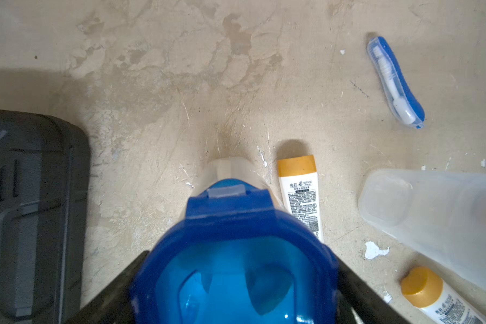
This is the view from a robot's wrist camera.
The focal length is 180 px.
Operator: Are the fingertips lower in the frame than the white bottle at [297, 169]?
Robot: Yes
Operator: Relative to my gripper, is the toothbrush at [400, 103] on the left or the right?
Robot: Right
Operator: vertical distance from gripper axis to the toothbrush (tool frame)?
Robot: 49 millimetres up
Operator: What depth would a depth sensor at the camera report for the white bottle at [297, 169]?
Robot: ~198 millimetres
